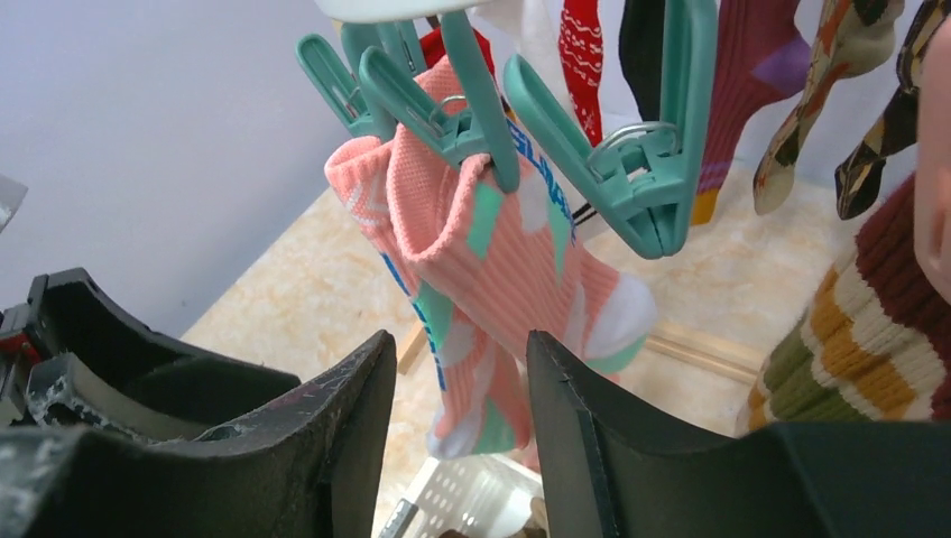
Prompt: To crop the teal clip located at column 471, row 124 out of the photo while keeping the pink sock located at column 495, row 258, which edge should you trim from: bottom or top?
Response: top

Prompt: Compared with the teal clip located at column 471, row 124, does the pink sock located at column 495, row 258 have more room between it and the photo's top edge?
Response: yes

